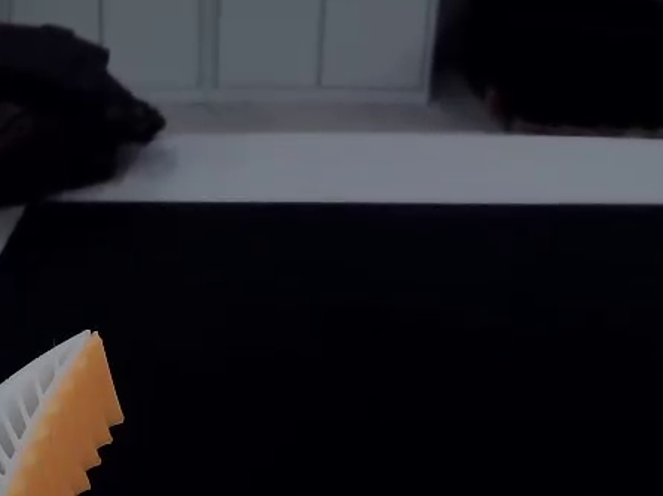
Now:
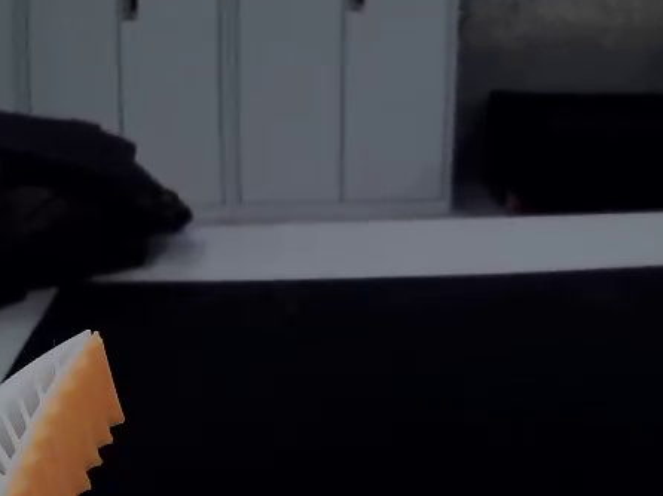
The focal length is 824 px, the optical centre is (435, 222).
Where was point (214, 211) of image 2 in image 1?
[189, 93]
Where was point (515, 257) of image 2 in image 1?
[499, 184]
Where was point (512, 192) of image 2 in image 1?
[492, 86]
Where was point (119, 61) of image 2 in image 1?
out of view
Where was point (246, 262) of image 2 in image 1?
[218, 177]
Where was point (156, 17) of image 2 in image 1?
out of view
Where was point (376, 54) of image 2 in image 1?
out of view
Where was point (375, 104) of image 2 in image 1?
out of view
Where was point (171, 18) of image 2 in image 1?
out of view
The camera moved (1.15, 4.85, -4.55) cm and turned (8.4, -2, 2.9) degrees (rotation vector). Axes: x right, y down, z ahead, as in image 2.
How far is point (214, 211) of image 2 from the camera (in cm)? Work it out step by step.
Match in image 1: (189, 93)
Lens distortion: too large to triangulate
Estimated depth ≈ 351.4 cm
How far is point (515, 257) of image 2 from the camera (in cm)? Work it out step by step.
Match in image 1: (499, 184)
Lens distortion: small
Without the rotation = (499, 184) rotated by (-8.4, 2, -2.9) degrees = (529, 301)
Disparity in y = 301 - 257 = 44 px
Pixels from centre = 301 - 222 = 79 px
Depth = (focal length · move down - pixels from centre · move ahead) / disparity = (824 · 4.85 - 79 · (-4.55)) / 44 = (3996.4 - (-359.45)) / 44 = 4355.85 / 44 = 99.0 cm
